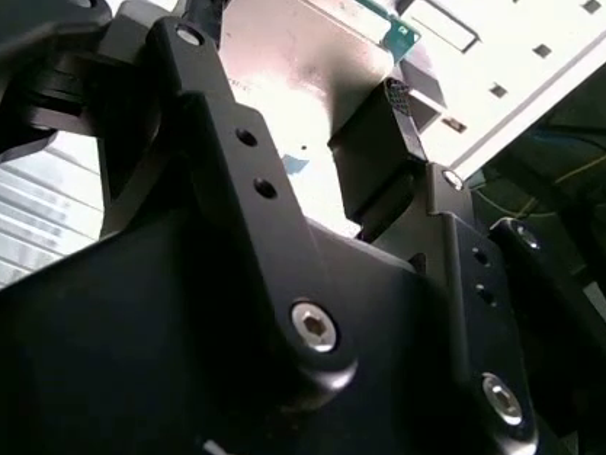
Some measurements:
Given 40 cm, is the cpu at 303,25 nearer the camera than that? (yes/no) Yes
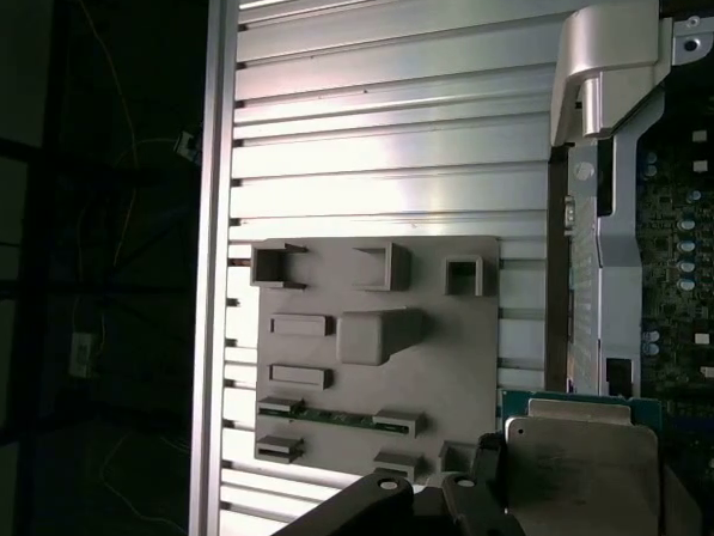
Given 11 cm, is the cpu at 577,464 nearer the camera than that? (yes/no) No
